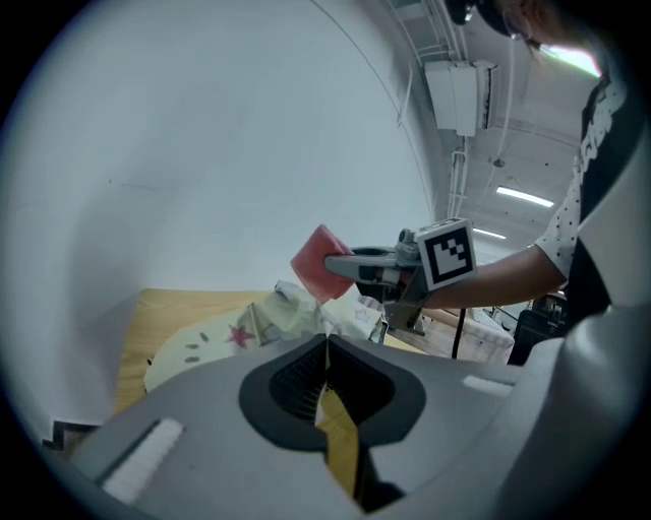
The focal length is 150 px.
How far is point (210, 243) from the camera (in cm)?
36.2
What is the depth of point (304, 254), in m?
0.246
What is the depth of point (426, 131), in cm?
147.2
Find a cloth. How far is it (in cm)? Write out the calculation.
Position in the image: (321, 284)
Edges: (303, 246), (348, 288)
Size in pixels = √((348 - 303)² + (288 - 246)²) = 62 px
Real size ≈ 9.8 cm
Depth = focal length · real size / size in pixels = 150 · 9.8 / 62 = 23.7 cm
